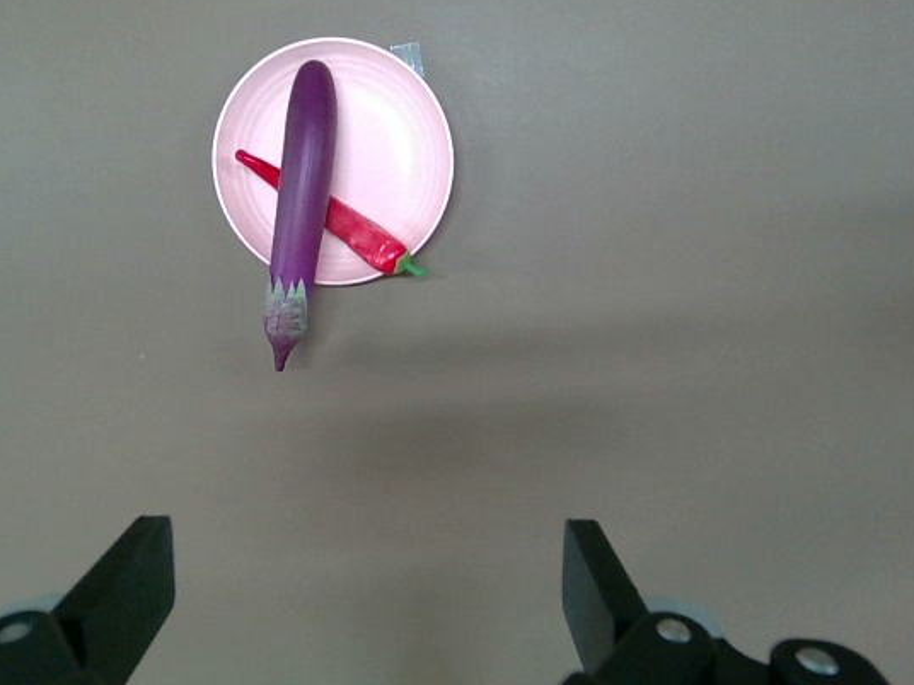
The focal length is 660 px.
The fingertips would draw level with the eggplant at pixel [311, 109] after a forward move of 0.359m.
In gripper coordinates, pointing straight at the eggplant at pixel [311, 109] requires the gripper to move up.
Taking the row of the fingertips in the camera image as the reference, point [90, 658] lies below it.
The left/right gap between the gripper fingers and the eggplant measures 0.068m left.
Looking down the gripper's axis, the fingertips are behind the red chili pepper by 0.380m.
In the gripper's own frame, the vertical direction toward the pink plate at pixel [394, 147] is up.
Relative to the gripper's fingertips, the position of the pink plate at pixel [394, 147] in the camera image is higher.
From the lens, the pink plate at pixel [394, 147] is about 0.547m away.
